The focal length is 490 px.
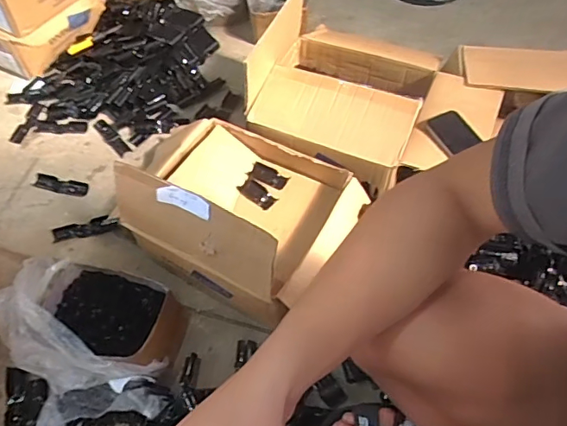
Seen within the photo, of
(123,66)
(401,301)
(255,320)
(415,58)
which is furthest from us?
(123,66)

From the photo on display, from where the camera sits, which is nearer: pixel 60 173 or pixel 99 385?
pixel 99 385

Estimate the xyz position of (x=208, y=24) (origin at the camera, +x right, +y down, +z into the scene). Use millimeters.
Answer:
(-197, -493, 1254)

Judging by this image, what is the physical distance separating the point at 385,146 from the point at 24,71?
0.928m

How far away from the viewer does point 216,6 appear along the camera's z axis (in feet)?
4.061

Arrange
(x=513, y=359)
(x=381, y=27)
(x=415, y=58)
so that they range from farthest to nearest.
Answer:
(x=381, y=27)
(x=415, y=58)
(x=513, y=359)

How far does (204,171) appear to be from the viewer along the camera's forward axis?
918mm

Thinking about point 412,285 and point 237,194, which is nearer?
point 412,285

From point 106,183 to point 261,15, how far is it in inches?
21.90

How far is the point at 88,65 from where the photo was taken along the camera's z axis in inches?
46.02

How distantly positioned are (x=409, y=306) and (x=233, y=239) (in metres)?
0.371

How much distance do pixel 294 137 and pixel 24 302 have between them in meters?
0.539

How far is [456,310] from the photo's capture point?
0.410 metres

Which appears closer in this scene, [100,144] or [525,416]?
[525,416]

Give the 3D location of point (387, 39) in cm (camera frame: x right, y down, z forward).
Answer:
(27.4, -45.7, 128.6)

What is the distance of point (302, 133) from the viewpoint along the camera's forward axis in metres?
0.920

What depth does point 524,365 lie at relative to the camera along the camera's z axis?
1.448 ft

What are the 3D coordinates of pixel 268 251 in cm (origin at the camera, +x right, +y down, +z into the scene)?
(-2.1, 5.4, 68.6)

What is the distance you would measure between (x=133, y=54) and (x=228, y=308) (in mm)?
675

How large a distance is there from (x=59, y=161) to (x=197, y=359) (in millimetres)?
554

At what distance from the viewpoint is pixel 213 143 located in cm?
93.7

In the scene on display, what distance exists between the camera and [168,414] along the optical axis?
768 millimetres

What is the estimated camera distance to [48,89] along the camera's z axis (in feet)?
3.838
